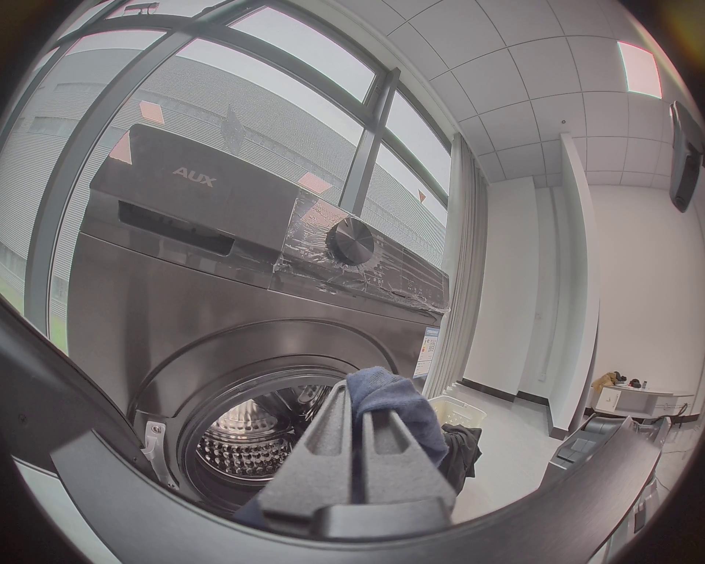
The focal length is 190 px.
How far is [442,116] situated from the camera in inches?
63.43

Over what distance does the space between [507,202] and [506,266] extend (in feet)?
3.163

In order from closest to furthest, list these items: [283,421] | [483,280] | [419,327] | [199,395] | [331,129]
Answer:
[199,395] → [419,327] → [283,421] → [331,129] → [483,280]

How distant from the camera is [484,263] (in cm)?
223.0

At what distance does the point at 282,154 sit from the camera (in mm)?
873

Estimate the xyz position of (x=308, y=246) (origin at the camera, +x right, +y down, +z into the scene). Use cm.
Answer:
(-4.7, -3.8, 20.1)

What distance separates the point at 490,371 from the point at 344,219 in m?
2.550

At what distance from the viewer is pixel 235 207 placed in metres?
0.155

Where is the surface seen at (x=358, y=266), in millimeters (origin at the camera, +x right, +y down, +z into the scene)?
(7, -20, 243)

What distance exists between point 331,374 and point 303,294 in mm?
120

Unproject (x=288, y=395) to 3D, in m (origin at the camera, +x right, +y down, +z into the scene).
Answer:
(-0.191, 0.339, 0.497)

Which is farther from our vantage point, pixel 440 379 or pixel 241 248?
pixel 440 379

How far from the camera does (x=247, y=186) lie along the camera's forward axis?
16.4cm

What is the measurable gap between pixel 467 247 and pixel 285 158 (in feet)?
5.880

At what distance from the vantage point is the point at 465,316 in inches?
71.90

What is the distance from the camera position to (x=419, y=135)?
1.530 metres

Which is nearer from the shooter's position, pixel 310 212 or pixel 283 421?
pixel 310 212

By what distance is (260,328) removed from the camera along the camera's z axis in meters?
0.187

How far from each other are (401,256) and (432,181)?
1.771m

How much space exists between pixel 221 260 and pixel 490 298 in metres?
2.668

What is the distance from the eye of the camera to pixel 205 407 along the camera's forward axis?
0.150m

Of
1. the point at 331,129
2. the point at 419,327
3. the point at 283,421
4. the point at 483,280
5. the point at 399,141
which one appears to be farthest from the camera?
the point at 483,280
